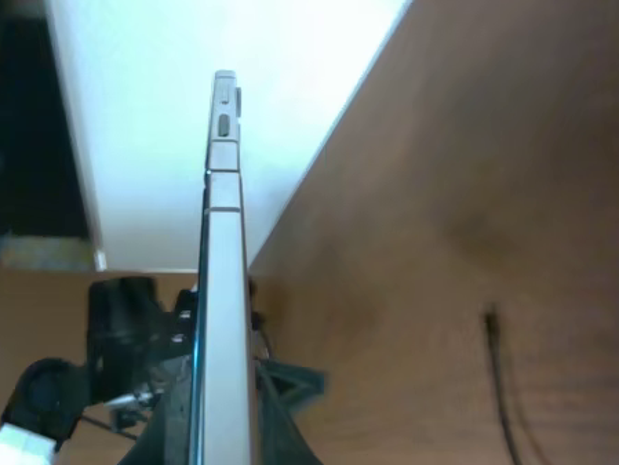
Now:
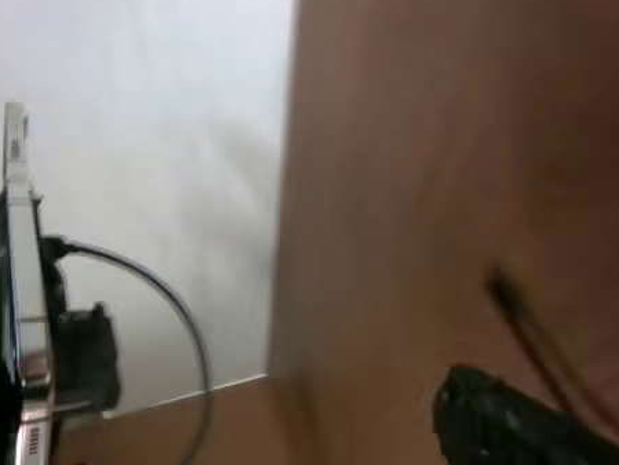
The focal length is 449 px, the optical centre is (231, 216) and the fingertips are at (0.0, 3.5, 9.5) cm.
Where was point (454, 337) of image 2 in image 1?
[441, 333]
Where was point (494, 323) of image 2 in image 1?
[475, 339]
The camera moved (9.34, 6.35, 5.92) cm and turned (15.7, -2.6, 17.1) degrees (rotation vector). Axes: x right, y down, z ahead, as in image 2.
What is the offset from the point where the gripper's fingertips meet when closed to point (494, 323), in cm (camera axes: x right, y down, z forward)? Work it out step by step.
In image 1: (475, 339)
Lens distortion: small
Corrected for the turn = (475, 339) rotated by (-15.7, 2.6, -17.1) degrees = (577, 394)
Shift in x = 577 − 494 = 83 px
Pixels from centre = 577 − 231 = 346 px
Depth = (focal length × move right − pixels from centre × move ahead) / shift = (449 × 9.34 − 346 × 5.92) / 83 = (4193.66 − 2048.32) / 83 = 2145.34 / 83 = 25.8 cm
Right of the camera = (x − centre x) × depth / focal length = (494 − 231) × 25.8 / 449 = 15.1 cm
Down from the camera = (y − centre y) × depth / focal length = (323 − 216) × 25.8 / 449 = 6.1 cm
From the fingertips = (right, down, depth) − fingertips = (15.1, 6.1, 25.8) − (0.0, 3.5, 9.5) = (15.1, 2.6, 16.3) cm
Is that point where the fingertips would close? no
